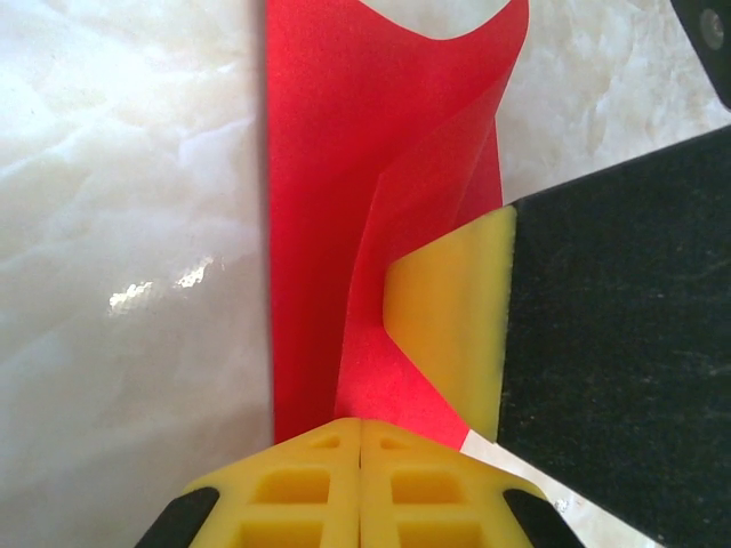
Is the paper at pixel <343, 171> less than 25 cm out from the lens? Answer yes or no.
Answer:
Yes
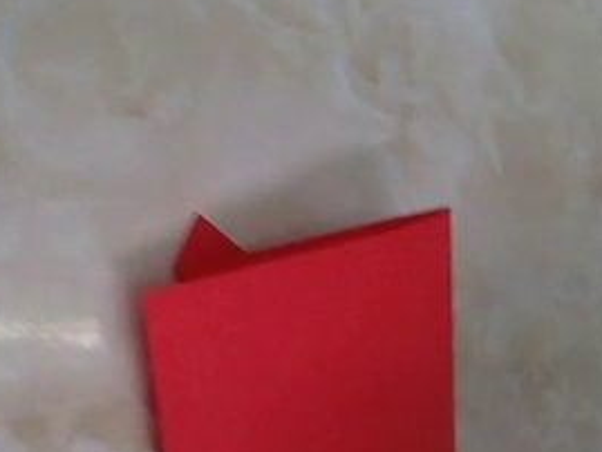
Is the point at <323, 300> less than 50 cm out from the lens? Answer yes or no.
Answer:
Yes
